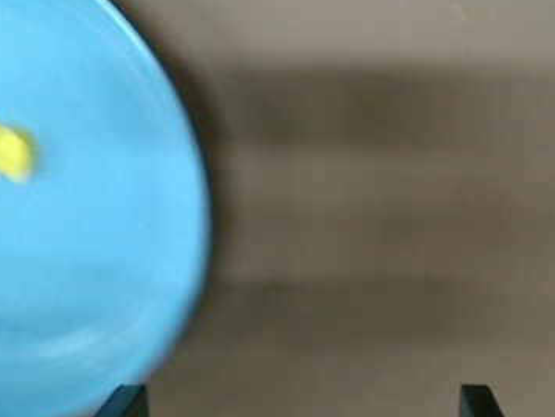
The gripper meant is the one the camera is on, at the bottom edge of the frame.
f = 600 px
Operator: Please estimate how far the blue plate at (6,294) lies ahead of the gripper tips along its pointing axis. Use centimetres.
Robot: 8.0 cm
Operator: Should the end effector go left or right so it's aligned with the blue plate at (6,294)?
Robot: Left
